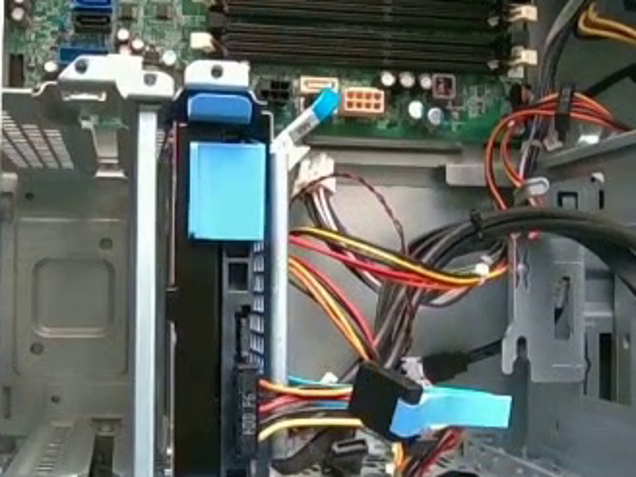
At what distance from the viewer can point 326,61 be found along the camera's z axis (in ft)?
1.166

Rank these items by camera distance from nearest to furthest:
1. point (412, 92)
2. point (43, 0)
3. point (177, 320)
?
point (177, 320) < point (43, 0) < point (412, 92)

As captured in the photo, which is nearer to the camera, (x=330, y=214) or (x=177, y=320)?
(x=177, y=320)

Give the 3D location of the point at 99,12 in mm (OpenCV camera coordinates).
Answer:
(-96, -100, 332)

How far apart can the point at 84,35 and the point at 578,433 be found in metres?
0.276

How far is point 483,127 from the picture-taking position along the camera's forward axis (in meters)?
0.379

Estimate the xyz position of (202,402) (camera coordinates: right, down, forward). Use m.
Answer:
(-0.031, 0.044, 0.204)

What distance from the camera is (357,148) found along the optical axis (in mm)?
372

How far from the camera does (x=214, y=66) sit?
0.678 feet

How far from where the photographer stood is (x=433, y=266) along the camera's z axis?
1.007 ft

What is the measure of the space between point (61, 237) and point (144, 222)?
6.12 inches

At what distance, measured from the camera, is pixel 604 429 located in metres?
0.323

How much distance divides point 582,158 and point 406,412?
19.9cm

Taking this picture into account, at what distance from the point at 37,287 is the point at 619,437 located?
0.826ft

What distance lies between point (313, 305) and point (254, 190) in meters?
0.166

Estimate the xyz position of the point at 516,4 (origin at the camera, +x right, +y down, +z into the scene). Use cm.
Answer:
(9.0, -10.7, 36.9)

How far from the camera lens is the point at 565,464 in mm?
349

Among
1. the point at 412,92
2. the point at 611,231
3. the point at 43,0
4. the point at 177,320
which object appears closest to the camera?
the point at 177,320

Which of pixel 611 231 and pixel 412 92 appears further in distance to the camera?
pixel 412 92

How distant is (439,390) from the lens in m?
0.185

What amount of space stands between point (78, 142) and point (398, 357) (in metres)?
0.152

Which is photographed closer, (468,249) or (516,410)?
(468,249)

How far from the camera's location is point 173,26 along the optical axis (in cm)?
34.4
